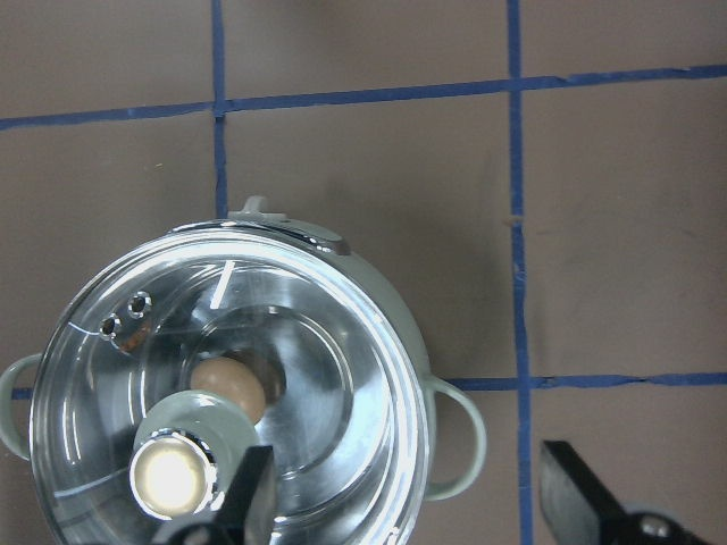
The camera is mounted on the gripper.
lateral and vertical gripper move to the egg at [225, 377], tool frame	Left: 11.0 cm / down: 3.8 cm.
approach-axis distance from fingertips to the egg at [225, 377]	20.2 cm.
